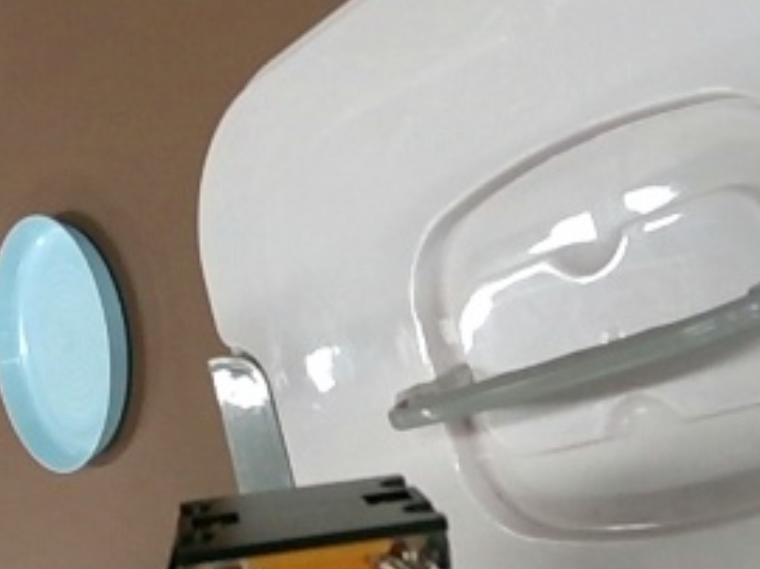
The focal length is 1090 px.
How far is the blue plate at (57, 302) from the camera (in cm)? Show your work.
True size ≈ 18.0 cm
Edge pixels: (59, 223), (59, 471)
Apparent size = 471 − 223 = 248 px
Distance = focal length × true size ÷ apparent size = 1090 × 18.0 ÷ 248 = 79.1 cm
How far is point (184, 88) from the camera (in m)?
0.655
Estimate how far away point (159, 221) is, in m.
0.688
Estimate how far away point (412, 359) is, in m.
0.320
